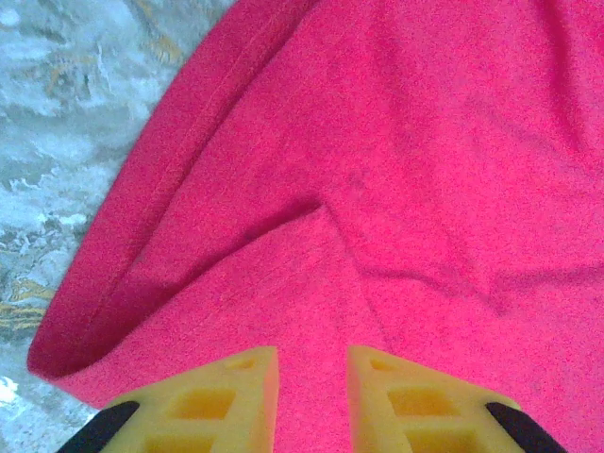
Break down the path from the hand to the red cloth at (374, 174) into its three gripper-frame parts. right by 29mm, up by 20mm, forward by 98mm
